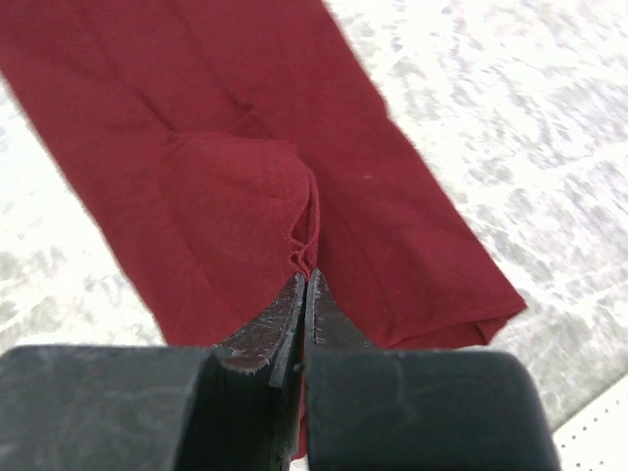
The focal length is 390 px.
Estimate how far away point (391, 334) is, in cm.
31.4
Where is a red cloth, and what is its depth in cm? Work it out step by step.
Pixel: (208, 125)
Opposite edges: (117, 257), (372, 85)
Apparent size = √((372 − 117)² + (257 − 85)²) = 308 px
Physical size ≈ 24.9 cm
Depth = focal length × physical size / apparent size = 390 × 24.9 / 308 = 31.5 cm
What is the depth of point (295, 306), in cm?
10.7
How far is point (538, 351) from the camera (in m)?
0.332
